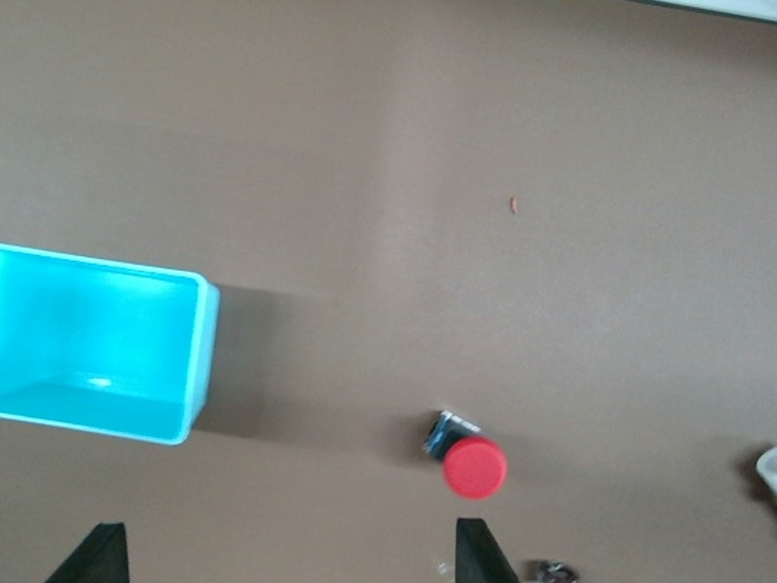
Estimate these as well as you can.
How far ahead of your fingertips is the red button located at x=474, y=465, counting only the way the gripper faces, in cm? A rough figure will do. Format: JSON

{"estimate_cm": 17}

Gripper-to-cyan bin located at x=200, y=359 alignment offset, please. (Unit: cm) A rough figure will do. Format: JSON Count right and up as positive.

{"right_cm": -7, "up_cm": 2}

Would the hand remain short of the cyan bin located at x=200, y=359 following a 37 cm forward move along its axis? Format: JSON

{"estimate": false}

